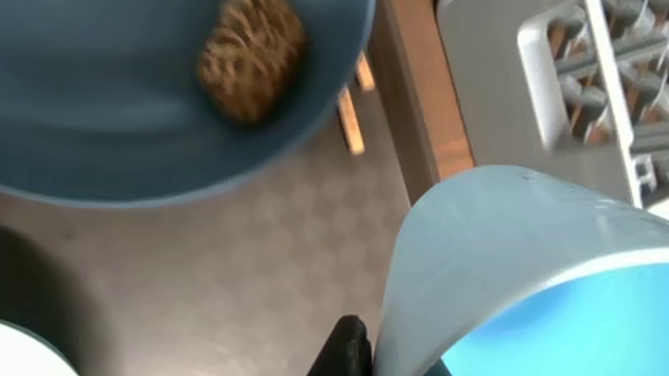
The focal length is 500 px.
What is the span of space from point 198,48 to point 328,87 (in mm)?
69

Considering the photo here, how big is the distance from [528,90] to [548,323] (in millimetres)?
141

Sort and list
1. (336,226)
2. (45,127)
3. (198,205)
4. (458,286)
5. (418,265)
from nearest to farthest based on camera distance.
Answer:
(458,286)
(418,265)
(45,127)
(198,205)
(336,226)

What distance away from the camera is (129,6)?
228 mm

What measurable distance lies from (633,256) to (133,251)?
210mm

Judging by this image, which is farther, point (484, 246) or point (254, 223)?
point (254, 223)

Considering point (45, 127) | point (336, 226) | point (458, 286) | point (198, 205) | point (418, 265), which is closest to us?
point (458, 286)

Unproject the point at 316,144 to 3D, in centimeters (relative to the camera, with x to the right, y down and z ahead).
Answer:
(-0.9, -2.2, 25.6)

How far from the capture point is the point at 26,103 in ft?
0.69

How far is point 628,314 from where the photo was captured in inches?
4.31

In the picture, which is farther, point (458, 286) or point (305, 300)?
point (305, 300)

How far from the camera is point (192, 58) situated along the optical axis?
0.24m

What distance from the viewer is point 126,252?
22.7 centimetres

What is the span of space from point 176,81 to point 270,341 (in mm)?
130

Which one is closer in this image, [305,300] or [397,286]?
[397,286]

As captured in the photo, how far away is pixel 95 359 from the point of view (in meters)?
0.22

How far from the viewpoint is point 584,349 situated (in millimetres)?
118

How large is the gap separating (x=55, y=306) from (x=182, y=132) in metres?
0.09

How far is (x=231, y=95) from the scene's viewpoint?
221 mm

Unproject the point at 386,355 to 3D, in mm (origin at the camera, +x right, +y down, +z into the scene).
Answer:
(8, 26, 78)

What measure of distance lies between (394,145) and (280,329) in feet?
0.36

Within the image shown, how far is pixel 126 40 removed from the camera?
0.23 metres

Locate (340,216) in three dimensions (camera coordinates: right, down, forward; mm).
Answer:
(4, 14, 259)
